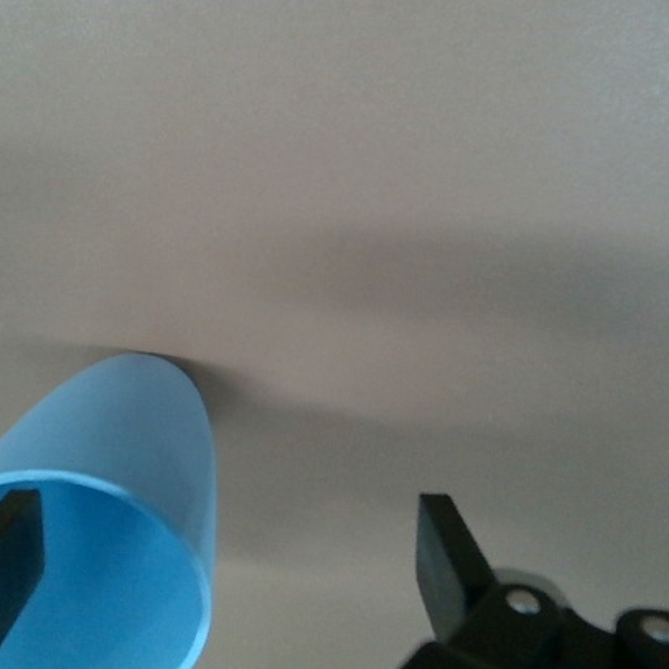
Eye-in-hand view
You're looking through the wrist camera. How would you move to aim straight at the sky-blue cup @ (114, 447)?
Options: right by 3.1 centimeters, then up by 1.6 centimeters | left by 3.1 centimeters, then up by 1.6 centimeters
left by 3.1 centimeters, then up by 1.6 centimeters

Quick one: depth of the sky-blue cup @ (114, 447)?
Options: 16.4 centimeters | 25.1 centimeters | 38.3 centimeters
16.4 centimeters

